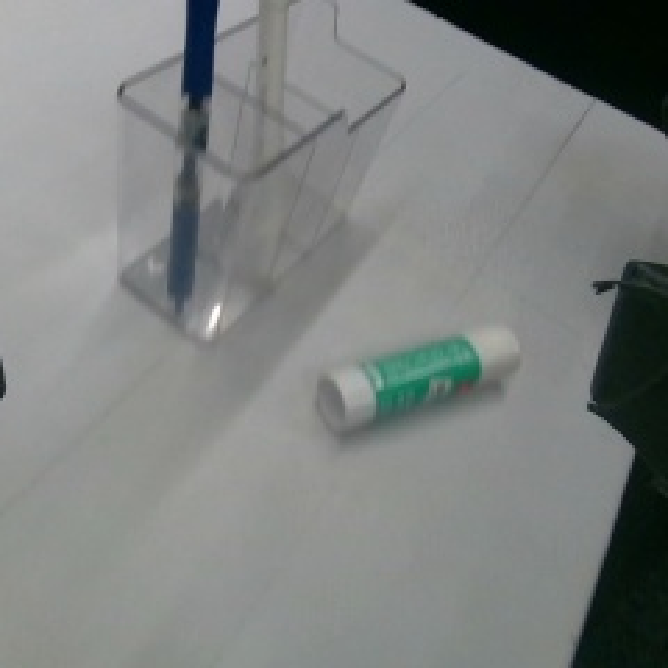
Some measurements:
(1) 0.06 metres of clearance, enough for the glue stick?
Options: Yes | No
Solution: Yes
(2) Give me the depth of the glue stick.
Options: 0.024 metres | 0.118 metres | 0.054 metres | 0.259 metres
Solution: 0.259 metres
